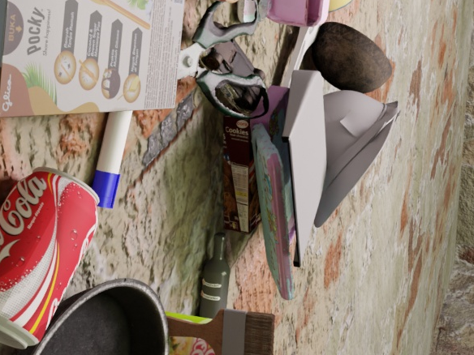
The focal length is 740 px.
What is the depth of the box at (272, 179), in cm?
84.0
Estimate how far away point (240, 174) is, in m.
0.840
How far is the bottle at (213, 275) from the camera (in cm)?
82.2
